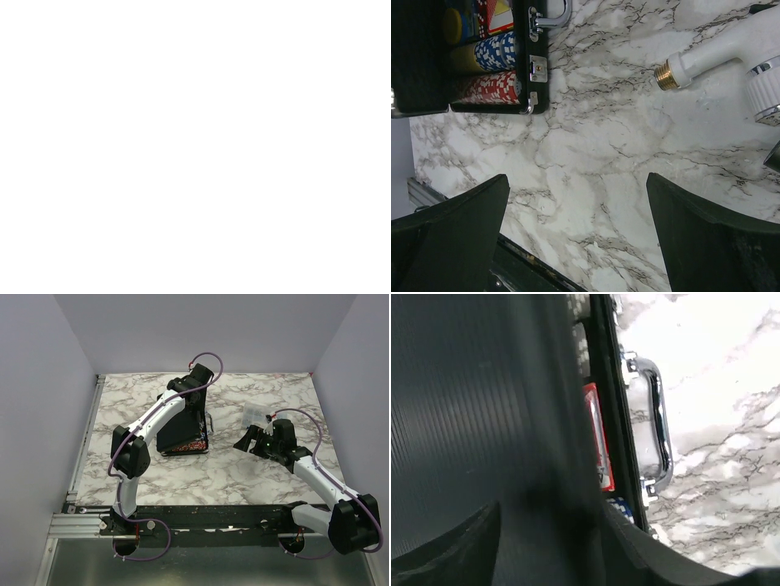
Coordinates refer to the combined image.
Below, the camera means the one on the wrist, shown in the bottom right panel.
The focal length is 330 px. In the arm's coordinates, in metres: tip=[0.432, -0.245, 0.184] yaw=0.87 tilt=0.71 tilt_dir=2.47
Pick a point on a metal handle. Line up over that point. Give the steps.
Metal handle: pixel (655, 420)
Where the gripper would land: (550, 511)
Offset right in the picture: about 0.084 m
Offset up in the picture: about 0.038 m
Picture right, in the arm's axes = (cos(yaw), sin(yaw)) = (cos(0.87), sin(0.87)) = (0.645, 0.764)
Picture up, in the arm's axes = (-sin(yaw), cos(yaw)) = (-0.764, 0.645)
Move = offset right * picture right + offset up * picture up = 0.084 * (0.645, 0.764) + 0.038 * (-0.764, 0.645) = (0.025, 0.089) m
Goal = tip + move = (0.432, -0.245) + (0.025, 0.089) = (0.457, -0.156) m
Length of the move = sqrt(0.025^2 + 0.089^2) = 0.092 m
Lined up already (within 0.02 m)? 0.092 >= 0.02, so no
